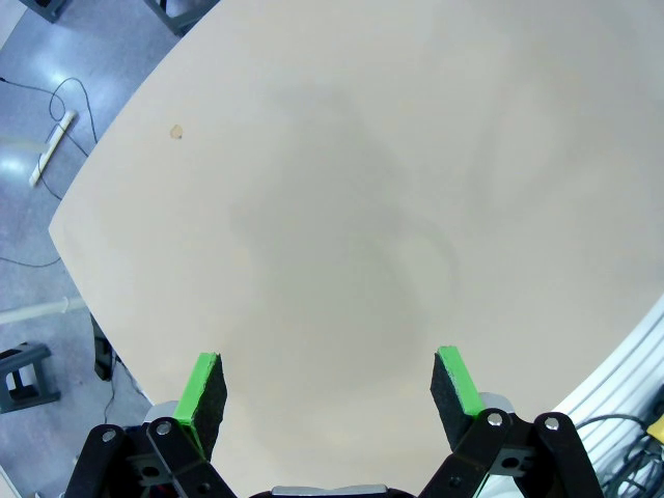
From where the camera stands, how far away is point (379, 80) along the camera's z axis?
340 mm

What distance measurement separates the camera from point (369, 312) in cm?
35.0

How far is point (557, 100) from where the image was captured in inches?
11.89

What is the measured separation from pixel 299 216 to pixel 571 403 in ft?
1.466

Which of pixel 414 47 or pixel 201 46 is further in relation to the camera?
pixel 201 46

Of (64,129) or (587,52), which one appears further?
(64,129)

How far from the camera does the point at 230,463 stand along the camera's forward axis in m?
0.389

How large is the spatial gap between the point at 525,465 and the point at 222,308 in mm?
341

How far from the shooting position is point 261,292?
1.222 feet

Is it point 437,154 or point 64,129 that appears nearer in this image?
point 437,154

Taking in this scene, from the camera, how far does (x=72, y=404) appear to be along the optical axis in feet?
5.127

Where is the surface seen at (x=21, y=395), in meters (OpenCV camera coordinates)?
(-1.695, 0.767, 1.453)

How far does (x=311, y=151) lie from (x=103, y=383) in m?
1.712

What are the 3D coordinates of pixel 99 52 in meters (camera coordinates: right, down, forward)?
(-1.169, -1.026, 1.449)

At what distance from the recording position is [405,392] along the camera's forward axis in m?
0.344

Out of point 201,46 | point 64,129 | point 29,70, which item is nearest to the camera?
point 201,46

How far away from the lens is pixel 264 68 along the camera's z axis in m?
0.365

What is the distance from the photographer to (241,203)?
37.5 centimetres

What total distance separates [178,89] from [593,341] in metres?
0.527

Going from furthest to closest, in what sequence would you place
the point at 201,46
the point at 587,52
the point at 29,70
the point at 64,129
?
the point at 29,70, the point at 64,129, the point at 201,46, the point at 587,52

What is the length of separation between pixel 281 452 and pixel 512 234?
32.7 cm

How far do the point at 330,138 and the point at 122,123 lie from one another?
275mm

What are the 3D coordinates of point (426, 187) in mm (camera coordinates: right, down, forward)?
(88, -63, 335)
